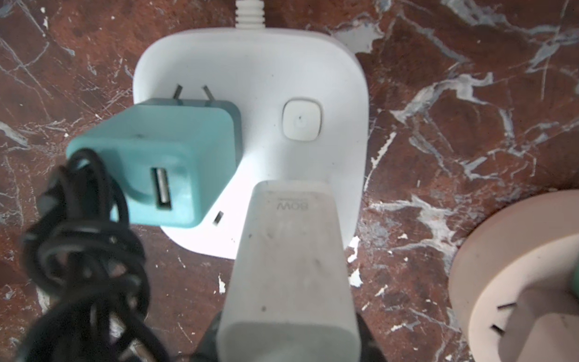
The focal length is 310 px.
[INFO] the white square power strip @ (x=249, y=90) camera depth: 119 millimeters.
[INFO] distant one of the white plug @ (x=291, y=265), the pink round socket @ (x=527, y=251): The pink round socket.
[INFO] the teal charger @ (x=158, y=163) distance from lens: 88 millimeters.
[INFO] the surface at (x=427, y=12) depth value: 125 millimeters.
